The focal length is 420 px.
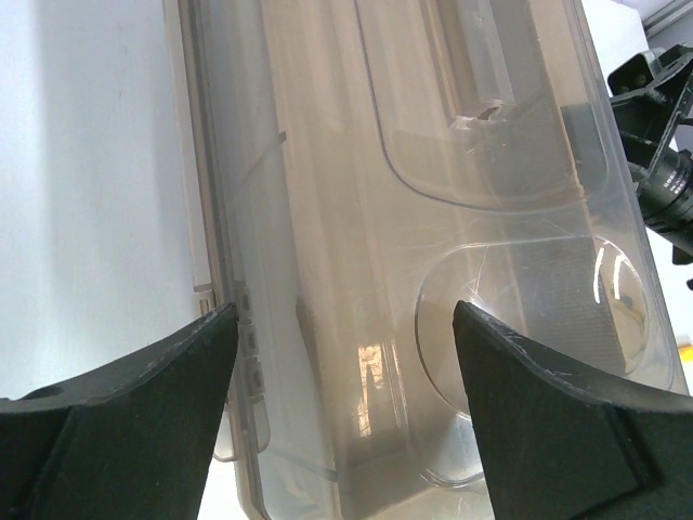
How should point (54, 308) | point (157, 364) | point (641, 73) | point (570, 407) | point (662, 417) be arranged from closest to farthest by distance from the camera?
point (662, 417)
point (570, 407)
point (157, 364)
point (54, 308)
point (641, 73)

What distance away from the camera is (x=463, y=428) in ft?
0.50

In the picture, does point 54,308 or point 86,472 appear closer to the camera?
point 86,472

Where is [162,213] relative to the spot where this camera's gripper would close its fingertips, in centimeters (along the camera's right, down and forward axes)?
(-13.6, -5.4, 16.1)

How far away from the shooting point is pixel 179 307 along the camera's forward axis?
303 mm

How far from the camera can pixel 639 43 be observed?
2.293ft

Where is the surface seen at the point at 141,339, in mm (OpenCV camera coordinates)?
(-143, 52, 287)

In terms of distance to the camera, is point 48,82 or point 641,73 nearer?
point 48,82

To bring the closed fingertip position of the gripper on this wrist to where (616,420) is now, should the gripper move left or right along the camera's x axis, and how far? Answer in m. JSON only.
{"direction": "right", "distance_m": 0.039}

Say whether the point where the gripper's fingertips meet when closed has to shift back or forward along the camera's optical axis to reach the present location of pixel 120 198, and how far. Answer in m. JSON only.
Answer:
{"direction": "forward", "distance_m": 0.151}

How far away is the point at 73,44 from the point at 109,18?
0.121ft

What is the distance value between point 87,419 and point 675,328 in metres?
0.70

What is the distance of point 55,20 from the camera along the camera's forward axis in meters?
0.31

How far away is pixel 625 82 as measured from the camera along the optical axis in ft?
1.19

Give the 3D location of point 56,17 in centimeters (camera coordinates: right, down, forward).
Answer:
(-21.5, -18.0, 30.7)

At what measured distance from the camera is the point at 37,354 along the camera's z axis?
0.856ft

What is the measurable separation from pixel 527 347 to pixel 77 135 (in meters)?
0.33

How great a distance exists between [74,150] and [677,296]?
2.376 feet

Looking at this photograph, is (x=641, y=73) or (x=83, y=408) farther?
(x=641, y=73)

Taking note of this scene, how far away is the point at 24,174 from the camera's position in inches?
10.94

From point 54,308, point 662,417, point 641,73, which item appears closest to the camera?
point 662,417

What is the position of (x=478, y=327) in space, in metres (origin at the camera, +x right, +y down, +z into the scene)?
(0.037, 0.019, 0.124)

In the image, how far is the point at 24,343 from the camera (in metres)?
0.26

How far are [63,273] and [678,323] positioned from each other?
70.8cm

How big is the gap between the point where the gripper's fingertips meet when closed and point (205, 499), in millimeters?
217

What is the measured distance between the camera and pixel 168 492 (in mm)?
94
